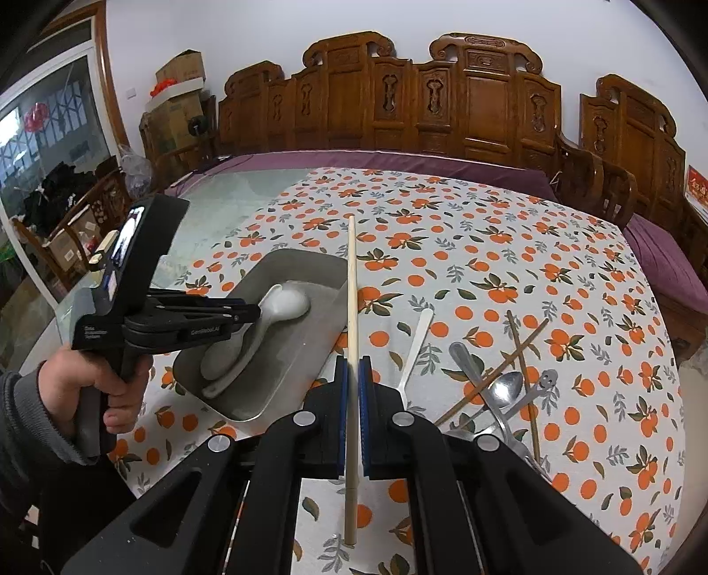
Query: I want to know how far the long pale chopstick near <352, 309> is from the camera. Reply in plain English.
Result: I'd estimate 144 millimeters.
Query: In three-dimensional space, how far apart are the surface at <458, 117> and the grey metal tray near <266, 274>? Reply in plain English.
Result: About 1162 millimeters, straight-line.
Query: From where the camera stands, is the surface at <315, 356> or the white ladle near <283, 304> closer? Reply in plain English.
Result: Should be the surface at <315, 356>.
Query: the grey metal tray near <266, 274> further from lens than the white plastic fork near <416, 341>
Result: Yes
